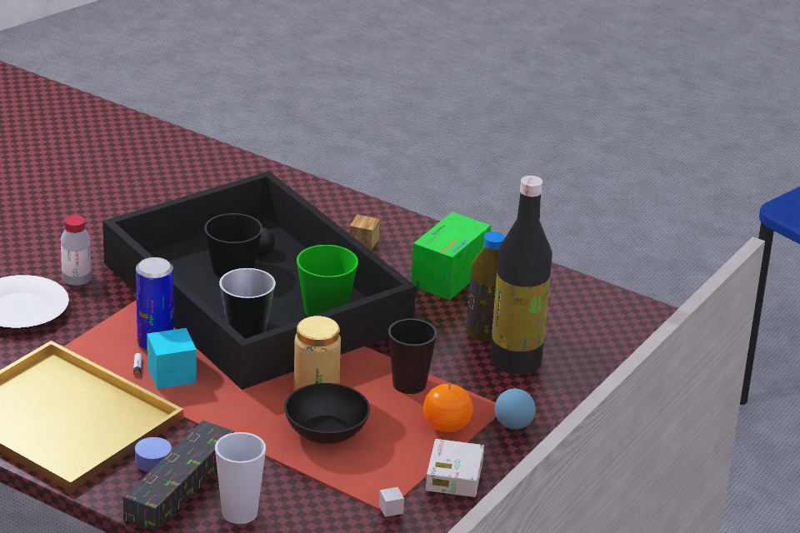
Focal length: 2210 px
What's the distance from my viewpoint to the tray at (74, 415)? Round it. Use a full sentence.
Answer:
The depth of the tray at (74, 415) is 3.1m.
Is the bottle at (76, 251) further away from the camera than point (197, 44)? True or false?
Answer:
False.
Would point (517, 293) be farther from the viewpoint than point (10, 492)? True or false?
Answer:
False.
